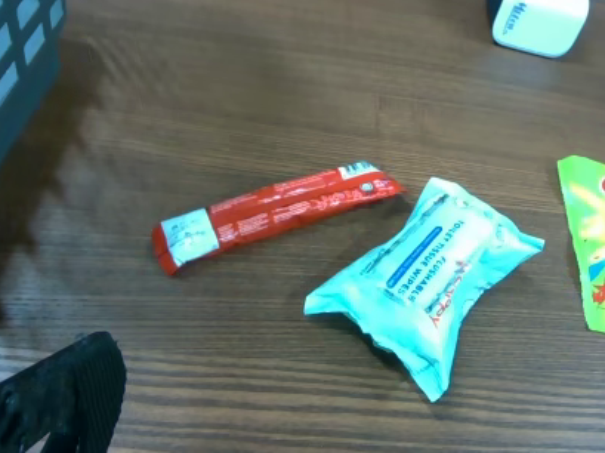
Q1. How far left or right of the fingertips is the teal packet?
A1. Right: 2.9 cm

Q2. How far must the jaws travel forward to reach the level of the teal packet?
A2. 13.6 cm

